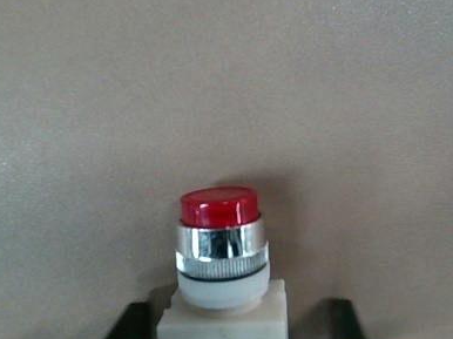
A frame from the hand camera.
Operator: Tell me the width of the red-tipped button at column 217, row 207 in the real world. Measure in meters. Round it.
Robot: 0.02
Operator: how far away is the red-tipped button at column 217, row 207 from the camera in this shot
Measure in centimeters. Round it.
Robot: 13
